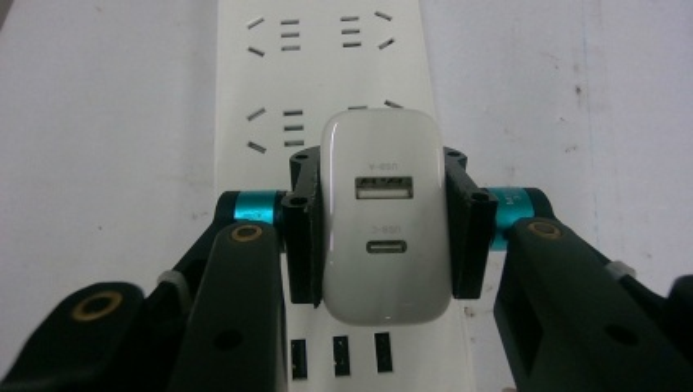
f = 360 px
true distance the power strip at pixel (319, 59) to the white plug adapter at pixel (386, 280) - 3.7 inches.
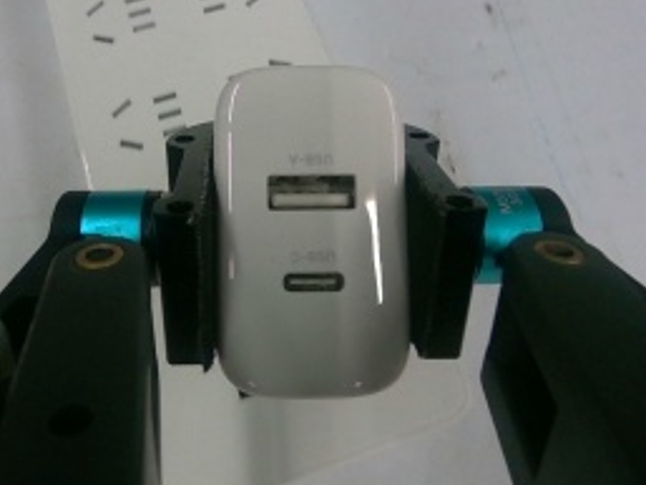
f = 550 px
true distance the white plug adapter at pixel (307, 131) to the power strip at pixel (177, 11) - 4.3 inches.
